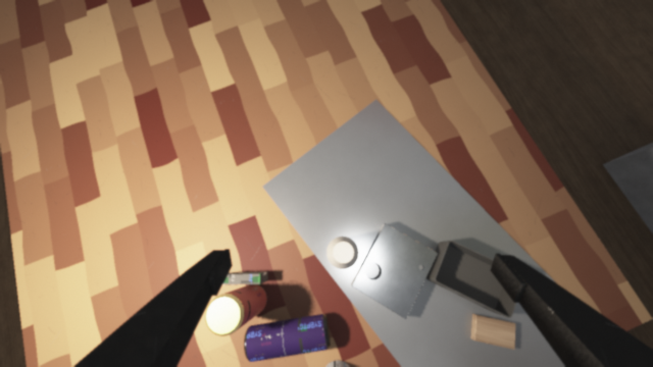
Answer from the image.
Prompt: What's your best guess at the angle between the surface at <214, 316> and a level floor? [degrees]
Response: 0 degrees

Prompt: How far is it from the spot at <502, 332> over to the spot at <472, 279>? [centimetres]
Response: 9 cm

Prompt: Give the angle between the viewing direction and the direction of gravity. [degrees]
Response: 14 degrees

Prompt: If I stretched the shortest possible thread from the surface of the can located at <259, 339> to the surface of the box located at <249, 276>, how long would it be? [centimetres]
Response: 7 cm

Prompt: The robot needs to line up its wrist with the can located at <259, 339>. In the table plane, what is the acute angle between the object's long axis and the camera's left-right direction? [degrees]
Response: 9 degrees

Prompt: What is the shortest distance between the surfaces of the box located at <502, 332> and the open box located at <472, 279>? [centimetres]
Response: 1 cm

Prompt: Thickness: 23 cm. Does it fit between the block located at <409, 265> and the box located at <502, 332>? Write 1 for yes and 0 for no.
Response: 0

